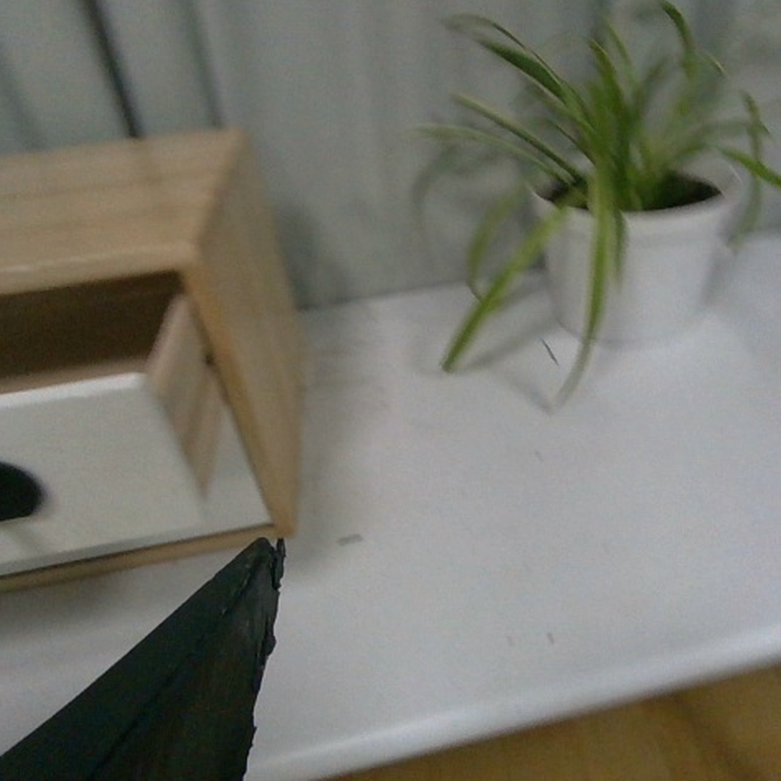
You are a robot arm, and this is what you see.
Question: How much reach is still needed along the approach axis to get level with the drawer seen at <70, 478>, in mm? A rough figure will do. Spell it out.
Answer: One hundred thirty-four millimetres

Question: I need to line up with the drawer seen at <70, 478>. How far sideways, in mm? A rough figure will do. Spell it out.
Answer: Left by one hundred sixty-eight millimetres

